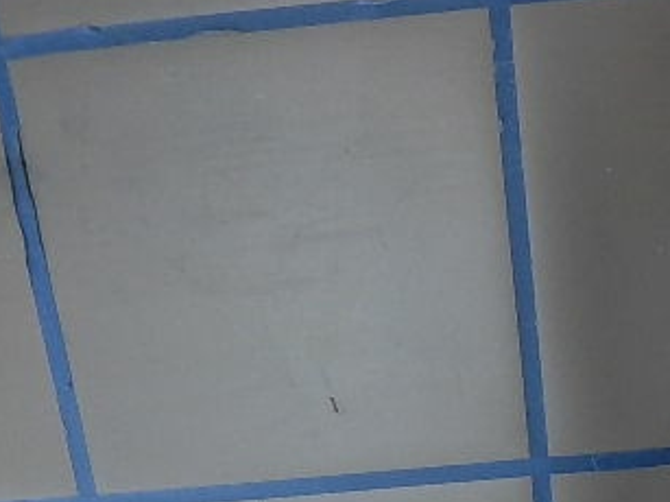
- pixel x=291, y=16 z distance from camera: 0.476 m
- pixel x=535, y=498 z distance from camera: 0.510 m
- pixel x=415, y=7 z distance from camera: 0.465 m
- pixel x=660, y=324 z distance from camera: 0.478 m
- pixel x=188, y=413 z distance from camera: 0.532 m
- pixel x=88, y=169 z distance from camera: 0.511 m
